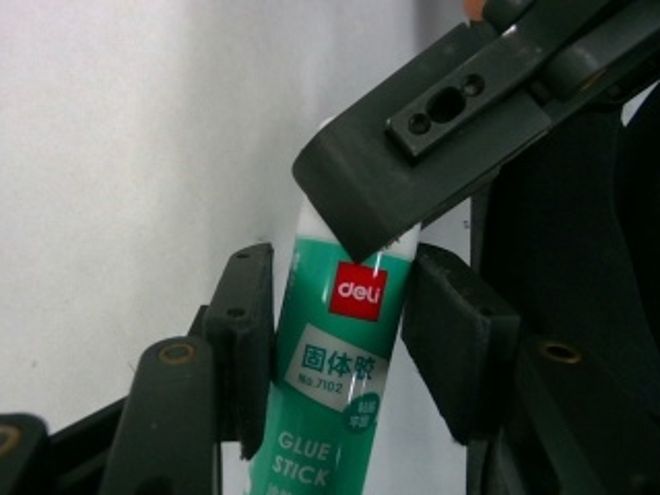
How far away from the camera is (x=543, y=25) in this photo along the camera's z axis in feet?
0.218

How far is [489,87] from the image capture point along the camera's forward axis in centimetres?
7.2

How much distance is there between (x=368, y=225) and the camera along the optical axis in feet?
0.263

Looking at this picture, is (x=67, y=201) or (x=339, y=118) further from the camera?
(x=67, y=201)

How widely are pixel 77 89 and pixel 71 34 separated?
0.058ft

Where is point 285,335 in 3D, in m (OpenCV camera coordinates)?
(-0.009, 0.017, 0.088)

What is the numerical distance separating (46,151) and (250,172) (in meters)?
0.062

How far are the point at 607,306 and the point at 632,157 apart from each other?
87 mm

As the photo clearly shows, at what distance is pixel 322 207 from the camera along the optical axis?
3.35 inches

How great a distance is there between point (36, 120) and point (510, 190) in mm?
194

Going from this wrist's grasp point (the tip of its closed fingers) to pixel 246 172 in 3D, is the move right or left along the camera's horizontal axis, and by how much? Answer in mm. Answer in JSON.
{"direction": "left", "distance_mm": 30}

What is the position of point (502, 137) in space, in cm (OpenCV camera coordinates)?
(2.8, -1.8, 7.6)

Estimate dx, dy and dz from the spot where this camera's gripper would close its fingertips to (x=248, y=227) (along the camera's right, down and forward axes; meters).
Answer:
(-0.029, -0.014, 0.032)

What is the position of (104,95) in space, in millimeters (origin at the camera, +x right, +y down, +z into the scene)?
(-70, -47, 135)

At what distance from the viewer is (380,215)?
0.079 meters

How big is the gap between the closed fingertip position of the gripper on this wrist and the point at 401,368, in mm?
62

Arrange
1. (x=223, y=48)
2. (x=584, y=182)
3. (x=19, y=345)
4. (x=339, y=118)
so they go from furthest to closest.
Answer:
(x=584, y=182), (x=223, y=48), (x=19, y=345), (x=339, y=118)

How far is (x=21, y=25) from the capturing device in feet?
0.423

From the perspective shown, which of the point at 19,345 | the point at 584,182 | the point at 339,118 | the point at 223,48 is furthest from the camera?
the point at 584,182

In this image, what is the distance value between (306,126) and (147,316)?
0.267 ft

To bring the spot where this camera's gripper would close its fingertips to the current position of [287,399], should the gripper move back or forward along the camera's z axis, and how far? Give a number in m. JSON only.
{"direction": "back", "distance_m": 0.021}

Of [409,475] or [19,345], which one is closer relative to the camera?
[19,345]

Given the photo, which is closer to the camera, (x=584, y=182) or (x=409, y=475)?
(x=409, y=475)

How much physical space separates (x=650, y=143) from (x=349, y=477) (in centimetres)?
24.5

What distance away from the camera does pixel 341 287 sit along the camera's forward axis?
0.286 feet

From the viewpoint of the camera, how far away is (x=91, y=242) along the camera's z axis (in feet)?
0.430

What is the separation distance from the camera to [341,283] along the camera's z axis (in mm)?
87
